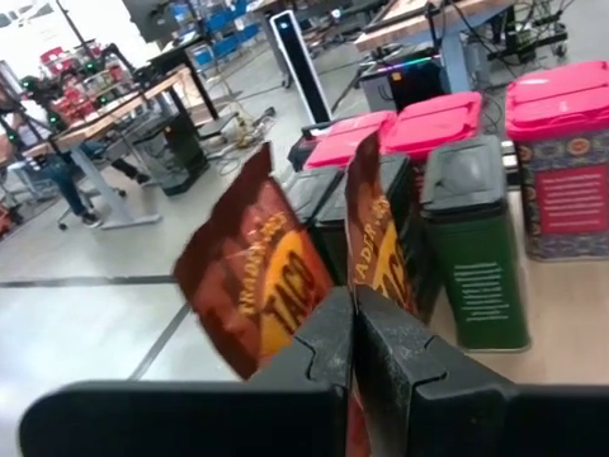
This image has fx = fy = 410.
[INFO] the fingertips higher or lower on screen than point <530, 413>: higher
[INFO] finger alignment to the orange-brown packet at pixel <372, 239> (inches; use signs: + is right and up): 0.3, 0.4
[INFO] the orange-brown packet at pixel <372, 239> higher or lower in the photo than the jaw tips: higher
